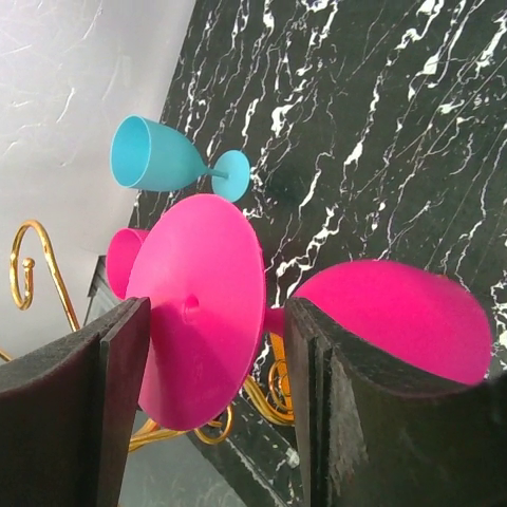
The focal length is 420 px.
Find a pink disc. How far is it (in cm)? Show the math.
Position in the image: (198, 266)
Opposite edges: (184, 199), (212, 418)
Apparent size = √((212 − 184)² + (418 − 199)²) = 221 px
True size ≈ 7.2 cm
Depth = focal length × true size ÷ apparent size = 420 × 7.2 ÷ 221 = 13.7 cm
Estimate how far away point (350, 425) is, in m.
0.07
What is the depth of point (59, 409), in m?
0.07
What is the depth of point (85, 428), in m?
0.09
